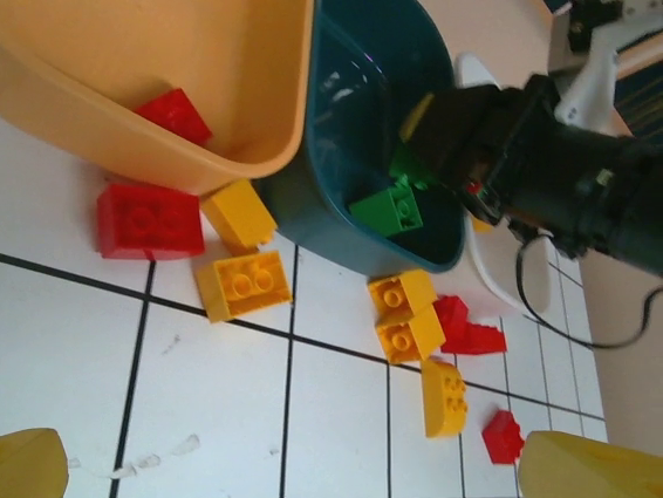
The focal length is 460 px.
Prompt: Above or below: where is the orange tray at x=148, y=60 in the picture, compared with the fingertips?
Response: Above.

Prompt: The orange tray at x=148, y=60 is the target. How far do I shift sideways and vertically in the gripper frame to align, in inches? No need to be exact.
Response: Left 3 in / up 3 in.

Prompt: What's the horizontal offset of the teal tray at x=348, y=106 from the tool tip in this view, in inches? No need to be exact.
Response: Right 2 in.

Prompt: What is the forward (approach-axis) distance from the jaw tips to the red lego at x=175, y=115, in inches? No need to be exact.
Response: 8 in.

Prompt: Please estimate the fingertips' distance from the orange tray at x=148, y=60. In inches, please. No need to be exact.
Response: 10 in.

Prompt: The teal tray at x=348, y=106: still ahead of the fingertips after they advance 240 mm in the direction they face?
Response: Yep.

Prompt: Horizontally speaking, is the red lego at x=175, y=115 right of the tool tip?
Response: Nope.

